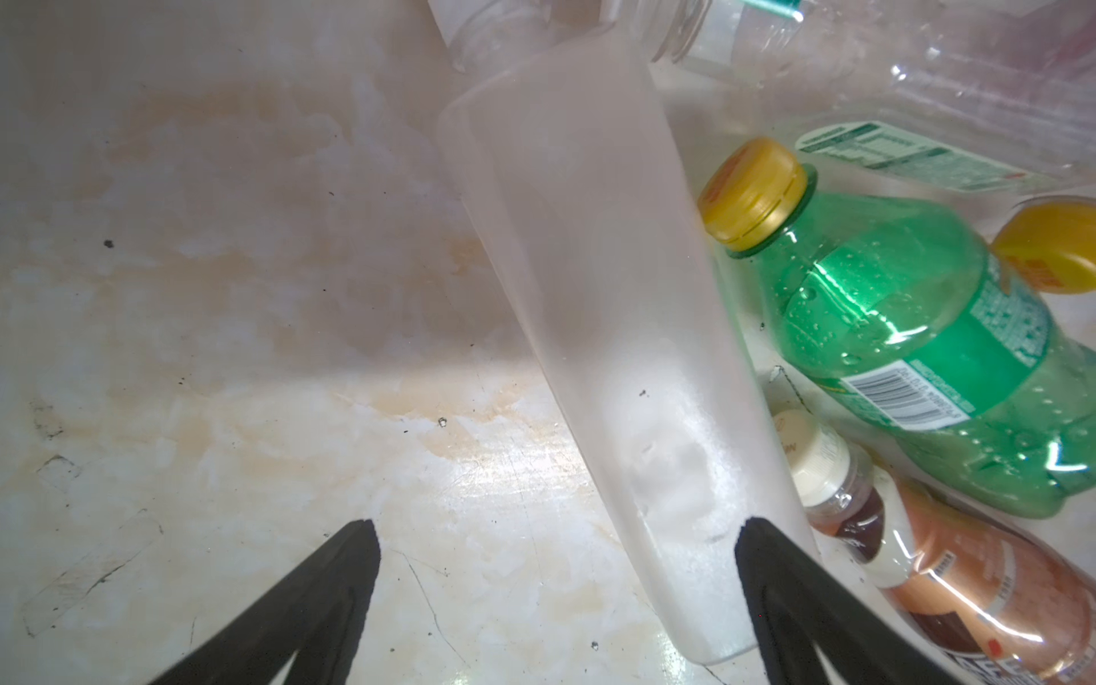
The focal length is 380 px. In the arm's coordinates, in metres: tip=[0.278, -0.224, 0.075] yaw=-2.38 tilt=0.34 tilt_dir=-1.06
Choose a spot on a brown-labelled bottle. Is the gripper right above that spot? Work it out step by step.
Brown-labelled bottle: at (978, 592)
Going straight down, the gripper lands at: (536, 432)
Offset right in the image ≈ 0.152 m
Offset up in the image ≈ -0.042 m
Image right, in the arm's axes = (cos(yaw), sin(yaw)) = (cos(-2.38), sin(-2.38)) = (-0.724, -0.690)
Image up, in the arm's axes = (-sin(yaw), cos(yaw)) = (0.690, -0.724)
Move = offset right * image right + offset up * image up = 0.152 * (-0.724, -0.690) + (-0.042) * (0.690, -0.724) = (-0.139, -0.074) m
Target = tip + move = (0.278, -0.224) + (-0.139, -0.074) = (0.139, -0.298) m
Distance to move = sqrt((-0.139)^2 + (-0.074)^2) = 0.157 m
Lined up (within 0.02 m)? 0.157 >= 0.02, so no
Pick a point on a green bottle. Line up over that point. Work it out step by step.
Green bottle: at (925, 355)
Going straight down, the gripper lands at: (536, 432)
Offset right in the image ≈ 0.104 m
Offset up in the image ≈ 0.042 m
Image right, in the arm's axes = (cos(yaw), sin(yaw)) = (cos(-2.38), sin(-2.38)) = (-0.724, -0.690)
Image up, in the arm's axes = (-sin(yaw), cos(yaw)) = (0.690, -0.724)
Move = offset right * image right + offset up * image up = 0.104 * (-0.724, -0.690) + 0.042 * (0.690, -0.724) = (-0.046, -0.102) m
Target = tip + move = (0.278, -0.224) + (-0.046, -0.102) = (0.232, -0.326) m
Distance to move = sqrt((-0.046)^2 + (-0.102)^2) = 0.112 m
Lined up to begin with (within 0.02 m)? 0.112 >= 0.02, so no
